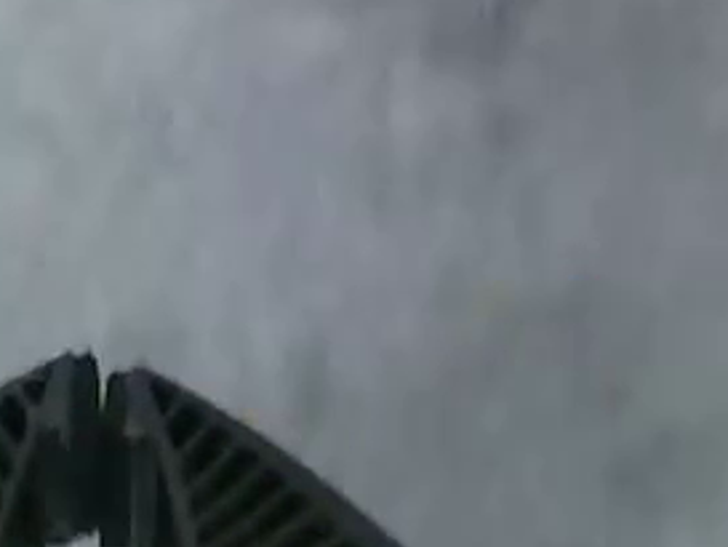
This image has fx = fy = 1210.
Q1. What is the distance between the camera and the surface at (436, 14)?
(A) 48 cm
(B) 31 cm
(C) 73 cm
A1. (B) 31 cm

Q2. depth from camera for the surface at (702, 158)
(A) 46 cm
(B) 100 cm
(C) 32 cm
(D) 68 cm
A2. (C) 32 cm

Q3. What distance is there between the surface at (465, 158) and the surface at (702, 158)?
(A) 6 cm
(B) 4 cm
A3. (A) 6 cm

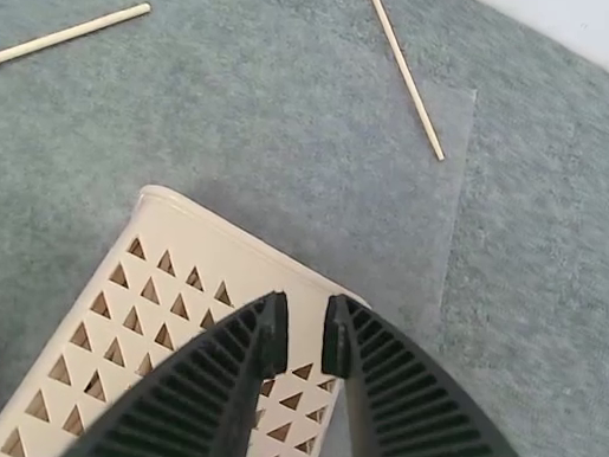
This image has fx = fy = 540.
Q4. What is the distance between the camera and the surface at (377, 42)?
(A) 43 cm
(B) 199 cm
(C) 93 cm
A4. (A) 43 cm

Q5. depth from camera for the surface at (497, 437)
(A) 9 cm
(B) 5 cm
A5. (A) 9 cm

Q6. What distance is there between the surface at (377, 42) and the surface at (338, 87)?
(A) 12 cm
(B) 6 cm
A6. (B) 6 cm

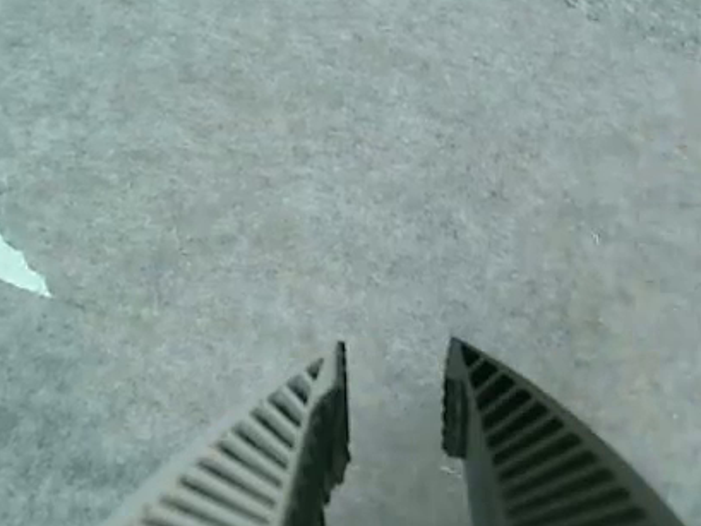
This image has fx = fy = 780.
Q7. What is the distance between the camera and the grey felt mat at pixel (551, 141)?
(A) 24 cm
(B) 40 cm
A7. (A) 24 cm

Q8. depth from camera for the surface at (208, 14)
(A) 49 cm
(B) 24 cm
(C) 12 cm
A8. (B) 24 cm

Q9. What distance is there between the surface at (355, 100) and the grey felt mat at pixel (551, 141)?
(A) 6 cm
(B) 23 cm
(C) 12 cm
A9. (A) 6 cm

